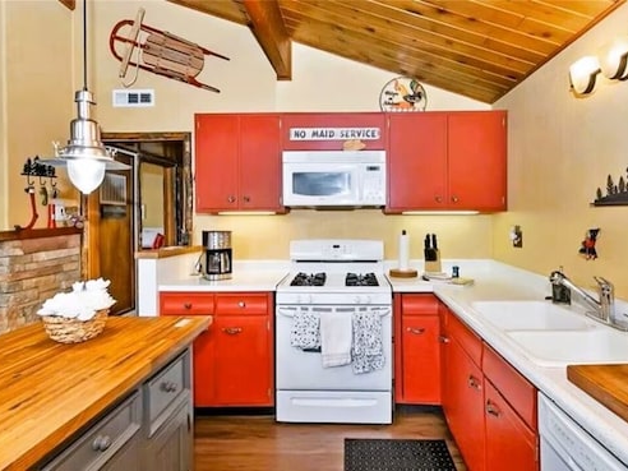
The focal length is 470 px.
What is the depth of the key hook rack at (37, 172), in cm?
348.4
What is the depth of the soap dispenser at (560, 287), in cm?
239.5
